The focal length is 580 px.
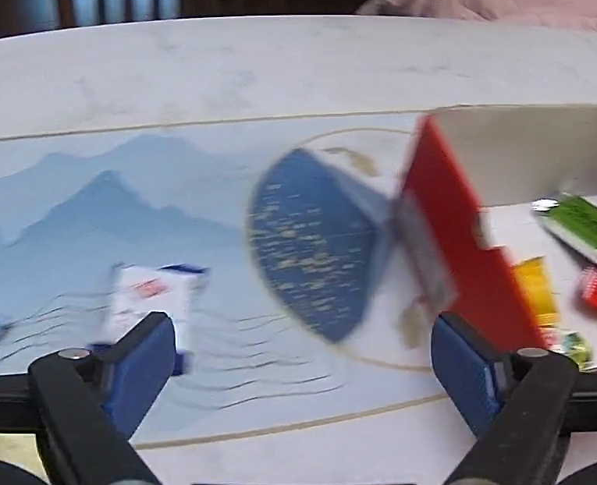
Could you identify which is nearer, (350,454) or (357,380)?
(350,454)

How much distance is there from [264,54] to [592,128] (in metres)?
0.343

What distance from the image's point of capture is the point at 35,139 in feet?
1.573

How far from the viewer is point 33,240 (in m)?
0.413

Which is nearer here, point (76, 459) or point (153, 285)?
point (76, 459)

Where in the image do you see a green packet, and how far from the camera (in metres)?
(591, 226), 0.446 metres

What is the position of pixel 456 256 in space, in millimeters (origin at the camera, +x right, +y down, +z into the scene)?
(102, 10, 371)

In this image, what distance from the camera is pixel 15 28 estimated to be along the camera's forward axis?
1.878 meters

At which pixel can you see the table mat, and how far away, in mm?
[61,226], 426 mm

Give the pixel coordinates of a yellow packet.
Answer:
(536,288)

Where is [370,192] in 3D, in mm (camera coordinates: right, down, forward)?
(60, -42, 488)

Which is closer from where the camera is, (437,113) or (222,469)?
(222,469)

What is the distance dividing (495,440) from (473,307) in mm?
294

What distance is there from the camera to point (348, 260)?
1.446 ft

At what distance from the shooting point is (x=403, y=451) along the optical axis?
349mm

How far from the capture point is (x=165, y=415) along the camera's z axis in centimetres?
34.7

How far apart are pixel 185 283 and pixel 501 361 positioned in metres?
0.305

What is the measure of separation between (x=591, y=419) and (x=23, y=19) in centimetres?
229.4

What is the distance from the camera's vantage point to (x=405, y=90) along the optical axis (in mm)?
589

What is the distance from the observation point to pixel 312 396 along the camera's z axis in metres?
0.368

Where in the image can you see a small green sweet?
(572, 348)
